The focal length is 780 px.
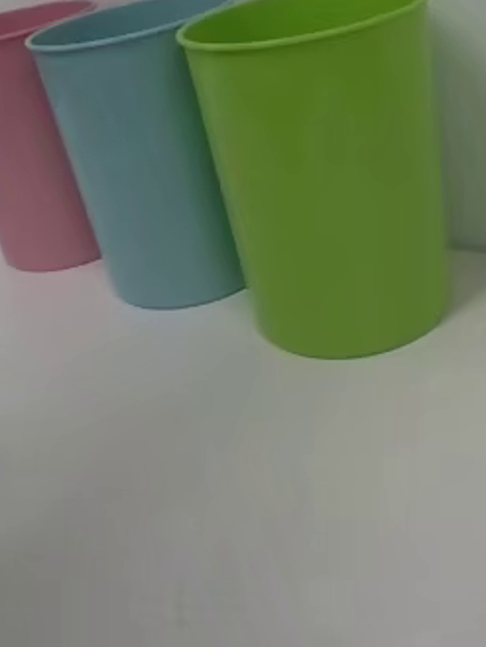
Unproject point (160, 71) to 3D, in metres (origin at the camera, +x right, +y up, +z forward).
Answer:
(-0.058, 0.175, 0.522)

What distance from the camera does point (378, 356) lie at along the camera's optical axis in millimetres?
524

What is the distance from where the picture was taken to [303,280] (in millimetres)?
502

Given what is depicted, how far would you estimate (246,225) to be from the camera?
0.508 metres

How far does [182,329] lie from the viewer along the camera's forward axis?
604 millimetres

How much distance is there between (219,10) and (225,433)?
289 millimetres

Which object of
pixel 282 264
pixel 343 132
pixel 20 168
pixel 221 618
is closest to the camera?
pixel 221 618

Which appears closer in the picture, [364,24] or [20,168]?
[364,24]

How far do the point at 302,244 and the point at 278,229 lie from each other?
18mm

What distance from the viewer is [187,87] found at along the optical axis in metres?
0.535

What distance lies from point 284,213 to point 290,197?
1.3cm

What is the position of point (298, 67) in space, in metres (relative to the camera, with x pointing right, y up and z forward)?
(0.031, 0.142, 0.416)

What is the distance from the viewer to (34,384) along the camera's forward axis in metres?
0.583

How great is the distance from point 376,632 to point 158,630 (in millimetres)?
102

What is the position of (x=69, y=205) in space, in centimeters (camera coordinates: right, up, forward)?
(-15.7, 10.8, 70.2)

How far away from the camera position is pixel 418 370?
1.650ft

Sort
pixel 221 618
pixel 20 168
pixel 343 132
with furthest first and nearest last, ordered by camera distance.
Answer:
1. pixel 20 168
2. pixel 343 132
3. pixel 221 618

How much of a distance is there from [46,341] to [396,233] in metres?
0.302

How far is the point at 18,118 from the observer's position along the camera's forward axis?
0.654 meters

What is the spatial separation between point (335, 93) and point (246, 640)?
0.921 ft

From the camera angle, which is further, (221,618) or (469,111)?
(469,111)

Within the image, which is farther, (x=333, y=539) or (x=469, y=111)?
(x=469, y=111)

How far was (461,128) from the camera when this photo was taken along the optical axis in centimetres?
56.2
